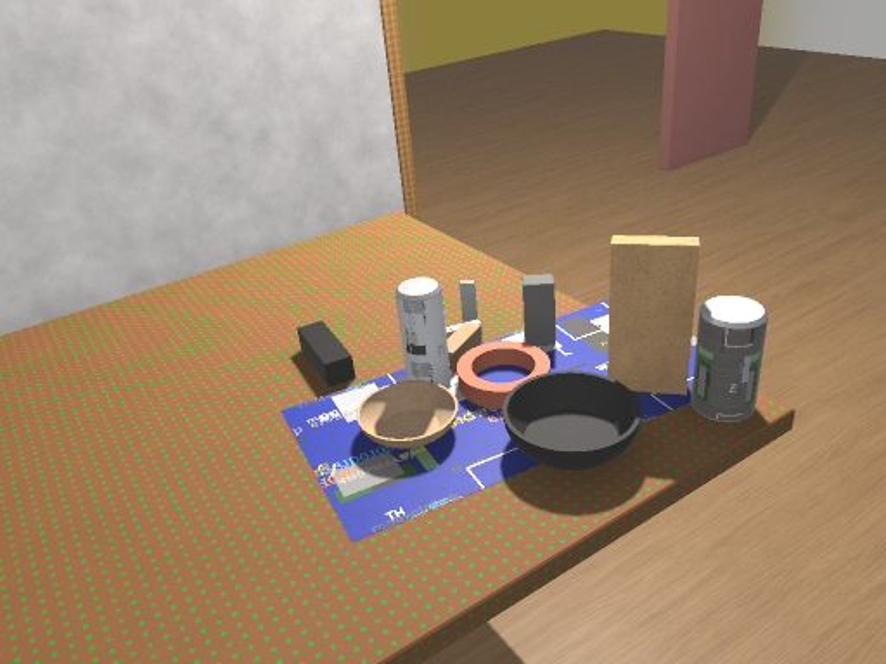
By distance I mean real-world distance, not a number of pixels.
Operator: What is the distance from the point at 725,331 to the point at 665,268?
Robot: 8.8 centimeters
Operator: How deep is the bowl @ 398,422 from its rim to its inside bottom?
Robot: 2.5 centimeters
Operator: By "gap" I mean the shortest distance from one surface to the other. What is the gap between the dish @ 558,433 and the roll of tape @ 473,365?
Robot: 1.5 centimeters
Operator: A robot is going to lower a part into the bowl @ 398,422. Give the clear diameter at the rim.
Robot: 10.5 centimeters
